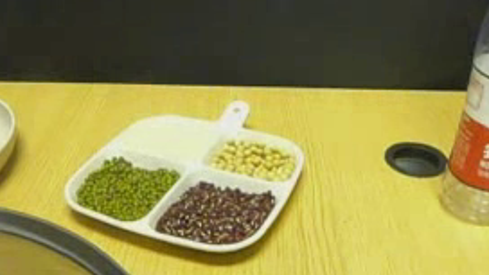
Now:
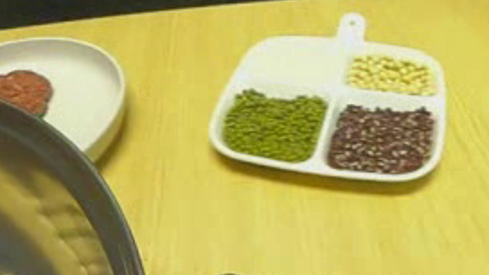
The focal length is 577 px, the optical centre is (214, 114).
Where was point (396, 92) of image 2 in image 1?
[251, 175]
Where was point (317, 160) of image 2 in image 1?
[147, 223]
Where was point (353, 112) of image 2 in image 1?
[203, 188]
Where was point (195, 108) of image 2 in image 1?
[67, 168]
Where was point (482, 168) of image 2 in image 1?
[310, 251]
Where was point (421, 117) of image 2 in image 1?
[264, 200]
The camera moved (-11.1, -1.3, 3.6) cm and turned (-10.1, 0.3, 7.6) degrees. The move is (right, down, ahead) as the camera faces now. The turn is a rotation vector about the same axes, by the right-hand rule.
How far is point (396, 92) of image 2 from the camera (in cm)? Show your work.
In image 1: (251, 175)
Lens distortion: too large to triangulate
Estimated depth ~ 43.1 cm
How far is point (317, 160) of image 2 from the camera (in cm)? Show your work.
In image 1: (147, 223)
Lens distortion: too large to triangulate
Estimated depth ~ 37.7 cm
